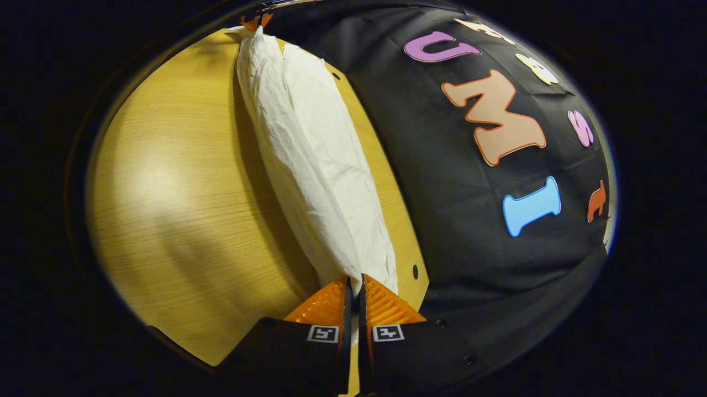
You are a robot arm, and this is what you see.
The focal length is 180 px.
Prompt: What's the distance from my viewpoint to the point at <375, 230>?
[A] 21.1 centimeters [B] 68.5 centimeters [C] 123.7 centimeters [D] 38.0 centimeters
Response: [D] 38.0 centimeters

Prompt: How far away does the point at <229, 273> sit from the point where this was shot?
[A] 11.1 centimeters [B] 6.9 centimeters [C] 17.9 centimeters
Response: [A] 11.1 centimeters

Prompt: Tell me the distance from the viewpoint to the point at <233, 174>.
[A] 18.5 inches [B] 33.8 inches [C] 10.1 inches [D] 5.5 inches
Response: [D] 5.5 inches

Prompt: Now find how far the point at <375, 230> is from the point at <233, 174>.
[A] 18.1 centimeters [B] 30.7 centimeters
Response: [B] 30.7 centimeters

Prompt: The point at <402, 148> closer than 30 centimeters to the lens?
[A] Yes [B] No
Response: [B] No

